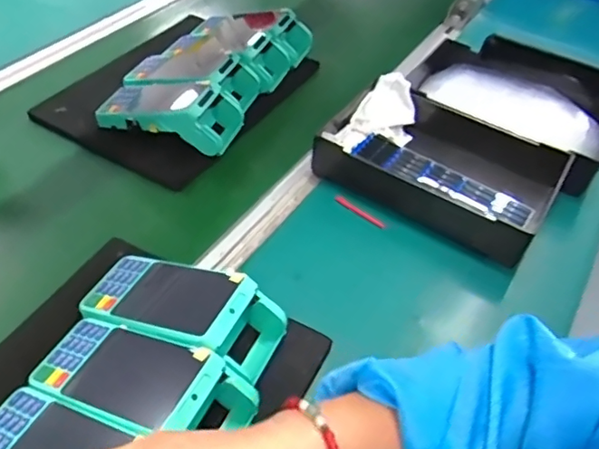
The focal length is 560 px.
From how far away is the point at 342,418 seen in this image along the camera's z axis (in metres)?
0.333

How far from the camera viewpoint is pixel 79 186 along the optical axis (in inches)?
25.15

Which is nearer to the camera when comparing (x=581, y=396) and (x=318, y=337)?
(x=581, y=396)

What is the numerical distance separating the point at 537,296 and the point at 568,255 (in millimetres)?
63

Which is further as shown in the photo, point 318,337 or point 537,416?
point 318,337

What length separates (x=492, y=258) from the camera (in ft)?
1.960

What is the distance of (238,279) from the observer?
0.463 metres

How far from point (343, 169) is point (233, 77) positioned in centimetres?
22.6

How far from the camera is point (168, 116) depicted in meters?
0.645

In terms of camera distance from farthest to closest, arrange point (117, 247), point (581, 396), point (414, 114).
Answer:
point (414, 114)
point (117, 247)
point (581, 396)

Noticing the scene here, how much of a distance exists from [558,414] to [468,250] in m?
0.299

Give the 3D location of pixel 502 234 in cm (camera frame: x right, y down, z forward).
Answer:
(20.3, 0.9, 57.2)

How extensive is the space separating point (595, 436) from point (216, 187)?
0.469m

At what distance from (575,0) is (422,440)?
3.389ft

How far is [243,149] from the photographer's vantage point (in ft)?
2.257

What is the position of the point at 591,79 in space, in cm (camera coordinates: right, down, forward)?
(39.0, -19.5, 77.1)

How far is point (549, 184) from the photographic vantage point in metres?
0.681

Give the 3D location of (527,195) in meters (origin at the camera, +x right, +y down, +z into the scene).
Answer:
(0.281, -0.035, 0.705)

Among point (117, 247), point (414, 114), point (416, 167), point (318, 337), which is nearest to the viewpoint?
point (318, 337)

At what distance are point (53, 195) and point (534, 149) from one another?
56.3 centimetres

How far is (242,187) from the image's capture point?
681mm

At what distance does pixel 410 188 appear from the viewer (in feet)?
1.977
